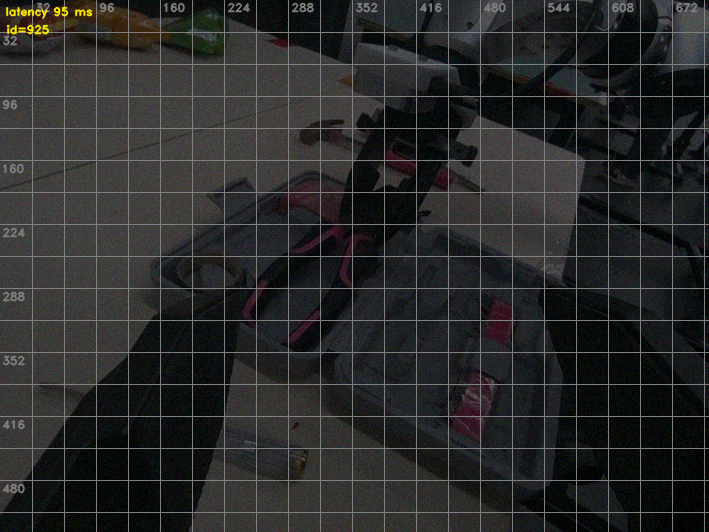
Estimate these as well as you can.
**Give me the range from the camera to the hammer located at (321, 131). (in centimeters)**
Around 51.0 centimetres.

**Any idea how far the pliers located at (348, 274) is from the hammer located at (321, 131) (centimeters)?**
Around 27.9 centimetres.

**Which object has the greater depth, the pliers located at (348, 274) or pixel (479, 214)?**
Pixel (479, 214).

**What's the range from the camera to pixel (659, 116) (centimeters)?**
Around 36.5 centimetres.

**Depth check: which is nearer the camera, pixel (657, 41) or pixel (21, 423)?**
Pixel (21, 423).

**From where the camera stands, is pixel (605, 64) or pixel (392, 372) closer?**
Pixel (392, 372).

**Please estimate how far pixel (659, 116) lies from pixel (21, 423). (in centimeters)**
Around 48.2 centimetres.

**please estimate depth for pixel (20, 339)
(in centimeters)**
Around 21.9 centimetres.

